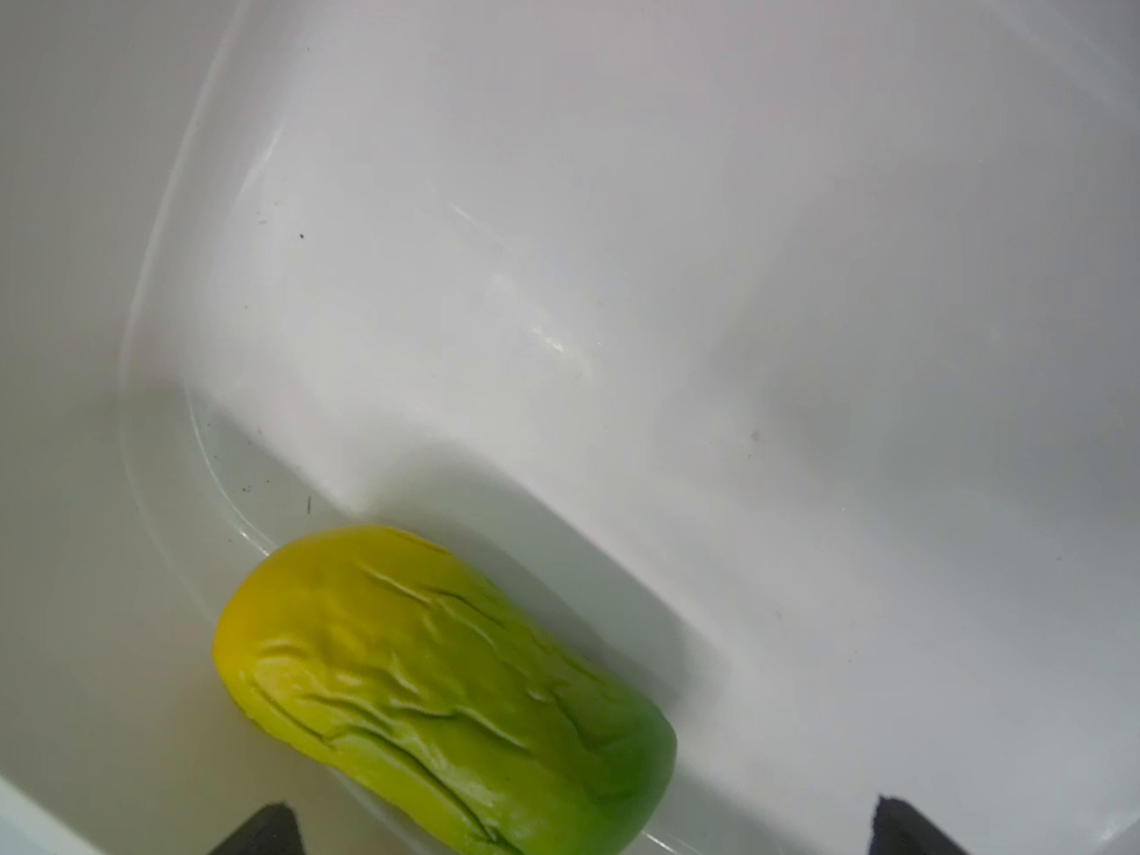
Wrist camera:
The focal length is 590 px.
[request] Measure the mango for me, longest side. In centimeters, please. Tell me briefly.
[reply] Around 11 cm long.
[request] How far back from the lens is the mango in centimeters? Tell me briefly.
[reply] I'd estimate 14 cm.
